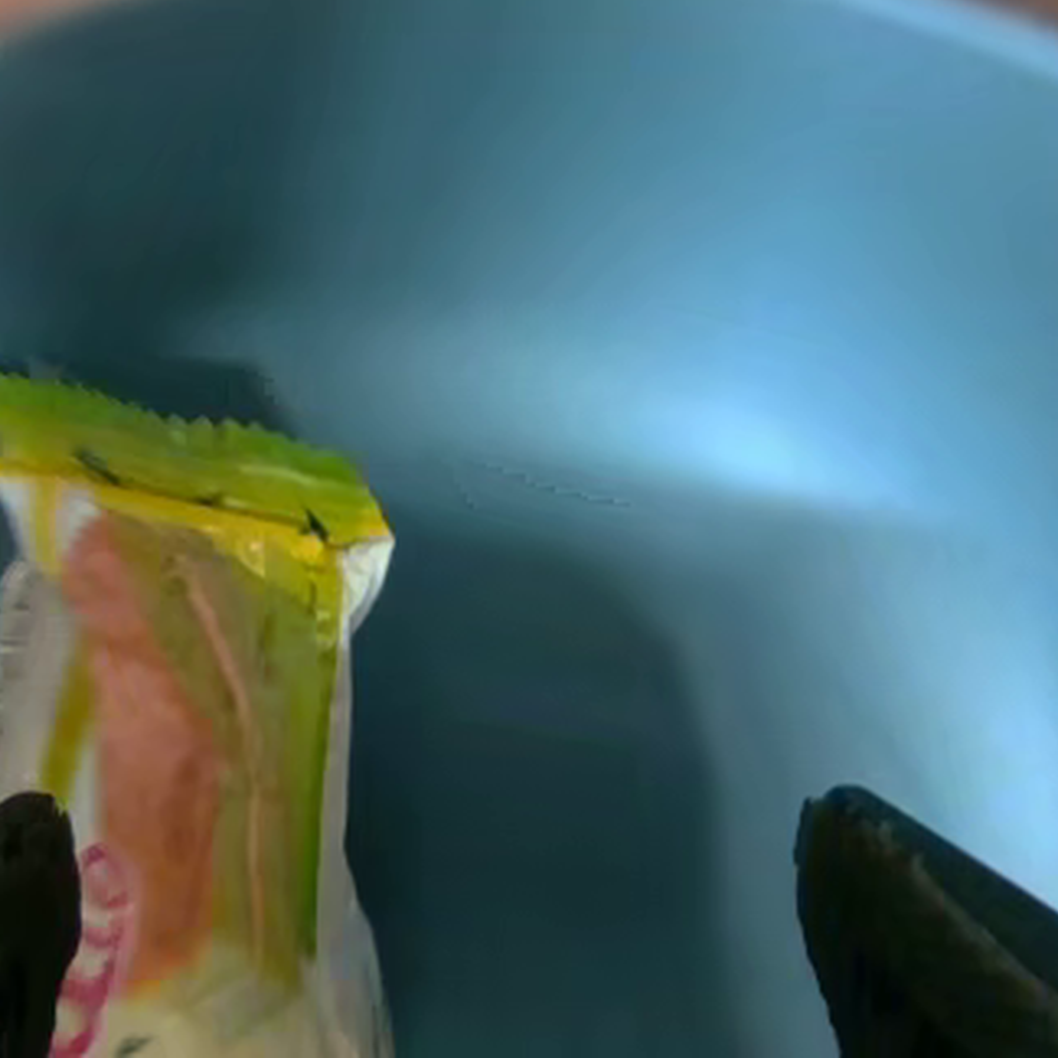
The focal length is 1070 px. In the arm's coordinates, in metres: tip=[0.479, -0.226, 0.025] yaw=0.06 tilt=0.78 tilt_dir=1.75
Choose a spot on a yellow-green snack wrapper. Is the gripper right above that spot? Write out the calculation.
Yellow-green snack wrapper: pixel (155, 700)
Where the gripper would land: (445, 841)
Gap right in the image ≈ -0.026 m
Gap up in the image ≈ 0.013 m
Image right, in the arm's axes = (cos(yaw), sin(yaw)) = (cos(0.06), sin(0.06)) = (0.998, 0.060)
Image up, in the arm's axes = (-sin(yaw), cos(yaw)) = (-0.060, 0.998)
Move = gap right · image right + gap up · image up = -0.026 · (0.998, 0.060) + 0.013 · (-0.060, 0.998) = (-0.027, 0.011) m
New position = tip + move = (0.479, -0.226) + (-0.027, 0.011) = (0.452, -0.215) m
Distance to move = √((-0.027)² + 0.011²) = 0.029 m
Lined up (within 0.02 m)? 0.029 ≥ 0.02, so no
